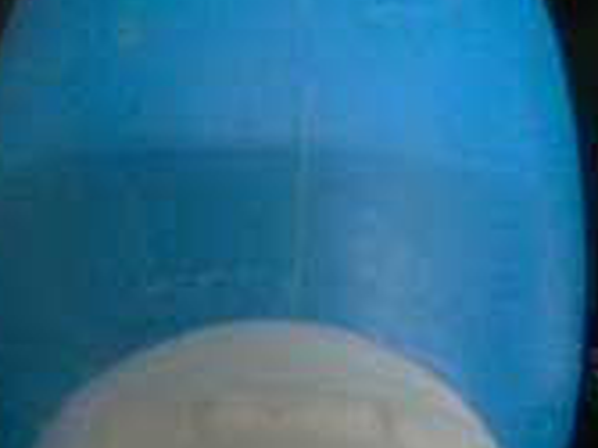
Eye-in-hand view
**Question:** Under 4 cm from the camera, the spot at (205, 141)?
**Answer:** no

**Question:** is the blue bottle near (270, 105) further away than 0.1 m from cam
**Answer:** no

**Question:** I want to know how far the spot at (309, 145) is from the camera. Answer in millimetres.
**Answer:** 69 mm

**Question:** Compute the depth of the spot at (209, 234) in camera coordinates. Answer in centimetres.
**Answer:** 7 cm

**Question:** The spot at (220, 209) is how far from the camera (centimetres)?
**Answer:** 7 cm

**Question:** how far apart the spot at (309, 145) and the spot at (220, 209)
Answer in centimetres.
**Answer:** 1 cm

